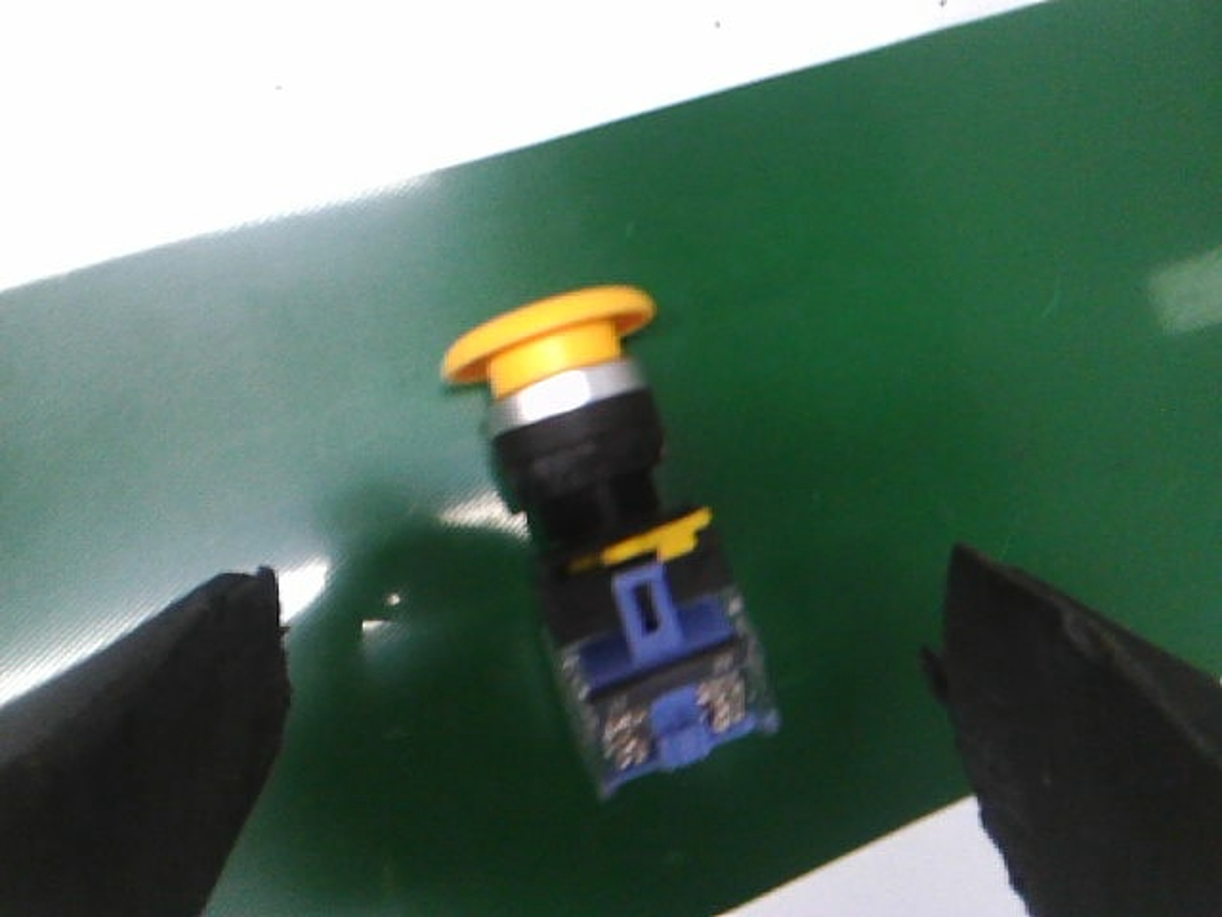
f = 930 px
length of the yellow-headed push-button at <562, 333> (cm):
4
